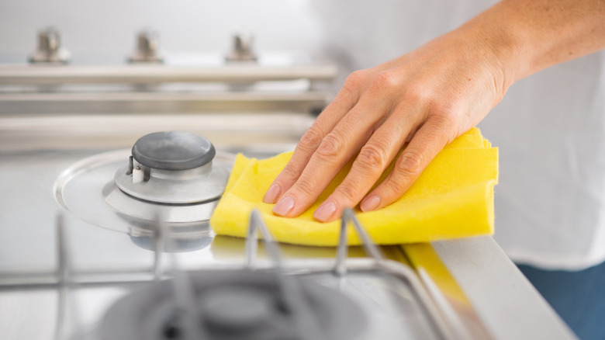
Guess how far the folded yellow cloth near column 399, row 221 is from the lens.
547 mm
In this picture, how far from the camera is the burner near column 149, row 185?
597 mm
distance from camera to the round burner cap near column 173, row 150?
600 mm
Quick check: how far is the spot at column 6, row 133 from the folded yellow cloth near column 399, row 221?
361 mm
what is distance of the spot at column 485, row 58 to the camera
657 mm
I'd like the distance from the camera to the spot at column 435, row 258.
546 mm
